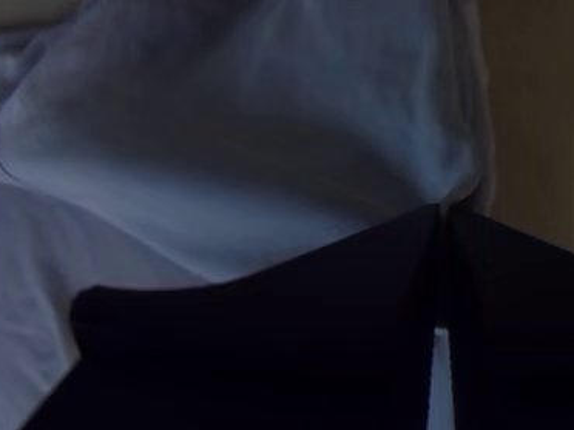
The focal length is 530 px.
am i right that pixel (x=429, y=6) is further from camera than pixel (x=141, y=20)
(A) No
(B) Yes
(A) No
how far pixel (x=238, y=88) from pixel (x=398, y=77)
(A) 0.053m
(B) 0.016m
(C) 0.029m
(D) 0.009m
(A) 0.053m
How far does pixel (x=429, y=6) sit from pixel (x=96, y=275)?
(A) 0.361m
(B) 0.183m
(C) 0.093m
(B) 0.183m
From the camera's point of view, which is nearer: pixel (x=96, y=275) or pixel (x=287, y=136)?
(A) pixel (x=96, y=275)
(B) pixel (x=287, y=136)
(B) pixel (x=287, y=136)
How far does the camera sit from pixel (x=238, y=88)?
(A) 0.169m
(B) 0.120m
(A) 0.169m
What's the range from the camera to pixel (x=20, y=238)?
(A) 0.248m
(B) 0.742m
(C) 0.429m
(A) 0.248m
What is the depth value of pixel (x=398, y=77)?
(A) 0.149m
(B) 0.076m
(A) 0.149m
